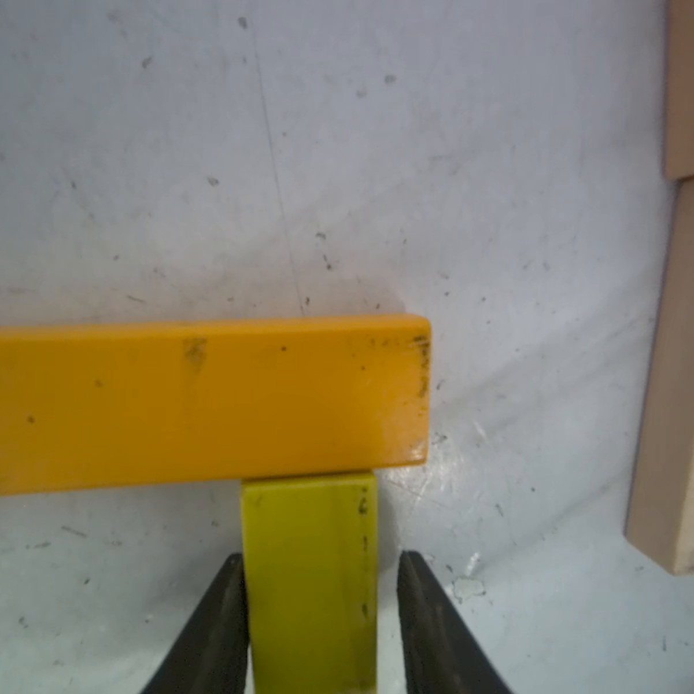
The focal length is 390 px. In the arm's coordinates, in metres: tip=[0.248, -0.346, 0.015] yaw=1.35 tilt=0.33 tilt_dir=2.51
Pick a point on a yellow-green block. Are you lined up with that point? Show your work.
Yellow-green block: pixel (309, 569)
Where the gripper would land: (314, 568)
Error right in the image ≈ -0.003 m
Error up in the image ≈ 0.010 m
Image right, in the arm's axes = (cos(yaw), sin(yaw)) = (cos(1.35), sin(1.35)) = (0.219, 0.976)
Image up, in the arm's axes = (-sin(yaw), cos(yaw)) = (-0.976, 0.219)
Move = error right × image right + error up × image up = -0.003 × (0.219, 0.976) + 0.010 × (-0.976, 0.219) = (-0.010, -0.001) m
Target = tip + move = (0.248, -0.346) + (-0.010, -0.001) = (0.238, -0.347) m
Distance to move = √((-0.010)² + (-0.001)²) = 0.010 m
Lined up (within 0.02 m)? 0.010 < 0.02, so yes
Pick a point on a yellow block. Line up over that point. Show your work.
Yellow block: pixel (185, 402)
Where the gripper would land: (314, 568)
Error right in the image ≈ -0.026 m
Error up in the image ≈ 0.043 m
Image right, in the arm's axes = (cos(yaw), sin(yaw)) = (cos(1.35), sin(1.35)) = (0.219, 0.976)
Image up, in the arm's axes = (-sin(yaw), cos(yaw)) = (-0.976, 0.219)
Move = error right × image right + error up × image up = -0.026 × (0.219, 0.976) + 0.043 × (-0.976, 0.219) = (-0.048, -0.016) m
Target = tip + move = (0.248, -0.346) + (-0.048, -0.016) = (0.200, -0.362) m
Distance to move = √((-0.048)² + (-0.016)²) = 0.051 m
Already lined up (within 0.02 m)? 0.051 ≥ 0.02, so no
